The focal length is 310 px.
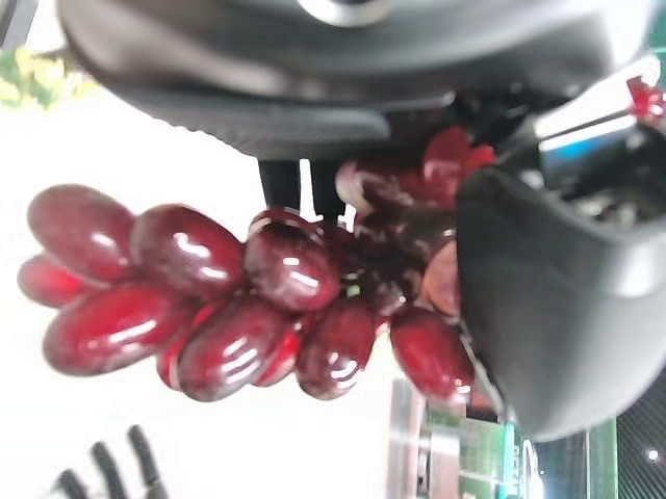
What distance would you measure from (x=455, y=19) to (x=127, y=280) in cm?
8.2

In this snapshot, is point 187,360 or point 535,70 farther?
point 187,360

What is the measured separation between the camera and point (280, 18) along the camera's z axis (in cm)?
3.8

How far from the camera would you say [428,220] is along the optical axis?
8.6 cm

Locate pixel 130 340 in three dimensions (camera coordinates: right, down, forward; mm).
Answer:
(-46, 17, 67)

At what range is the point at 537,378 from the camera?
2.47 inches

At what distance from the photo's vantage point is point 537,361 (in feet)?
0.201

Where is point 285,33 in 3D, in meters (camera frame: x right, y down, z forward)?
(-0.008, -0.027, 0.039)

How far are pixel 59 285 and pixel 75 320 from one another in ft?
0.072

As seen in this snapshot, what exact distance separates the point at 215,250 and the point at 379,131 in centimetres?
4.7

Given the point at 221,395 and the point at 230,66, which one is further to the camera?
the point at 221,395

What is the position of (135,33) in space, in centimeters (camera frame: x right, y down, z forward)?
(-2.7, -2.9, 4.0)

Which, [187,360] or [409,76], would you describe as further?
[187,360]

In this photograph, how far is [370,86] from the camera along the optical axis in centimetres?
4.8

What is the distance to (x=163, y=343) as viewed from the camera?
0.072 m

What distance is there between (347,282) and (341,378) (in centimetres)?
2.9

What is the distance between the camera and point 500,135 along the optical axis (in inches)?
2.47

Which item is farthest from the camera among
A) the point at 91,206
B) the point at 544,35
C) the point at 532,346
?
the point at 91,206

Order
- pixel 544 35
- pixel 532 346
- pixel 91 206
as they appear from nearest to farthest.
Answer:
1. pixel 544 35
2. pixel 532 346
3. pixel 91 206

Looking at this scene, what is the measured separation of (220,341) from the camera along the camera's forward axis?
0.071 m

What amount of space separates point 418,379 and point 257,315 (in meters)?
0.043

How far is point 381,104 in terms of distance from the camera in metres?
0.052
